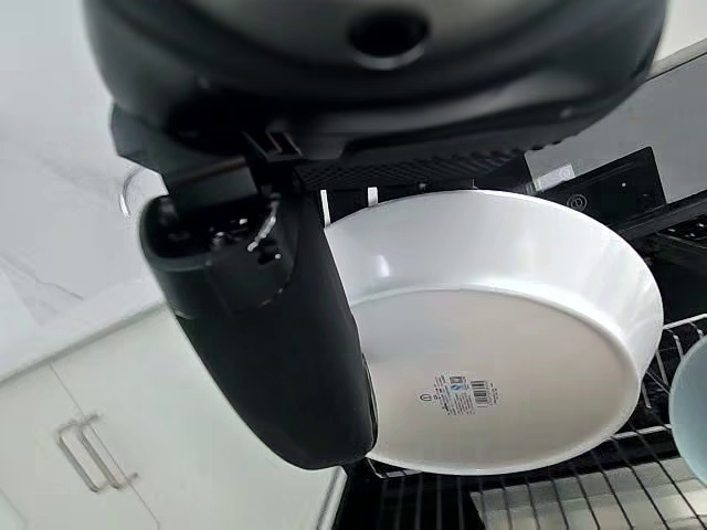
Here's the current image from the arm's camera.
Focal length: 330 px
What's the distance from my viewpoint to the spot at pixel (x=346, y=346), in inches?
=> 3.0
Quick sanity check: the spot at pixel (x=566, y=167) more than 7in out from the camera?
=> Yes.
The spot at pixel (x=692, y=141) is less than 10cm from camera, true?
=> No.
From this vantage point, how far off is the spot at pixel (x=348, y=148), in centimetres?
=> 5.5
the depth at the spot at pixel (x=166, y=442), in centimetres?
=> 49.3
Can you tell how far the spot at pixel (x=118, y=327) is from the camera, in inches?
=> 17.4
